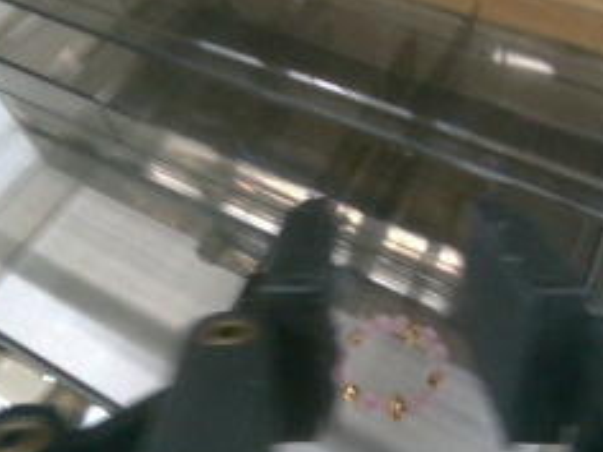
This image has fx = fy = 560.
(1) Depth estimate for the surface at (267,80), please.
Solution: Close to 14.3 centimeters.
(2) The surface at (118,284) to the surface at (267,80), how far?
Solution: Close to 12.7 centimeters.
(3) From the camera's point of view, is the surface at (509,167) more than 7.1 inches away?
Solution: No
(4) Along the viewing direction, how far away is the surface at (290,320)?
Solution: 7.7 centimeters from the camera.
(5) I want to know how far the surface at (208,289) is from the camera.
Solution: 22.8 centimeters, roughly.
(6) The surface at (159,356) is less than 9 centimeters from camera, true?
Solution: No
